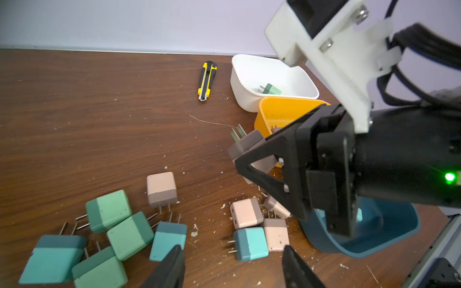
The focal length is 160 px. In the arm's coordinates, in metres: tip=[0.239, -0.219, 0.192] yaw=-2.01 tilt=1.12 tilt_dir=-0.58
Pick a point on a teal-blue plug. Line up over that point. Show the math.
Teal-blue plug: pixel (172, 232)
Spot straight below the gripper: (197, 268)
Offset right in the picture ≈ -0.042 m
Offset up in the picture ≈ 0.038 m
Picture right, in the arm's axes = (cos(yaw), sin(yaw)) = (cos(-2.01), sin(-2.01)) = (-0.425, -0.905)
Picture up, in the arm's axes = (-sin(yaw), cos(yaw)) = (0.905, -0.425)
Move = offset right * picture right + offset up * picture up = -0.042 * (-0.425, -0.905) + 0.038 * (0.905, -0.425) = (0.052, 0.022) m
New position = tip + move = (0.239, -0.219) + (0.052, 0.022) = (0.291, -0.197) m
Length of the move = sqrt(0.052^2 + 0.022^2) = 0.056 m
Lined up before moving (within 0.02 m)? 0.056 >= 0.02, so no
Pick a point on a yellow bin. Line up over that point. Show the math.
Yellow bin: pixel (281, 110)
Spot straight below the gripper: (197, 268)
Offset right in the picture ≈ 0.174 m
Offset up in the picture ≈ 0.324 m
Picture right, in the arm's axes = (cos(yaw), sin(yaw)) = (cos(-2.01), sin(-2.01)) = (-0.425, -0.905)
Picture up, in the arm's axes = (-sin(yaw), cos(yaw)) = (0.905, -0.425)
Move = offset right * picture right + offset up * picture up = 0.174 * (-0.425, -0.905) + 0.324 * (0.905, -0.425) = (0.219, -0.295) m
New position = tip + move = (0.239, -0.219) + (0.219, -0.295) = (0.458, -0.514) m
Length of the move = sqrt(0.219^2 + (-0.295)^2) = 0.367 m
Lined up before moving (within 0.02 m)? 0.367 >= 0.02, so no
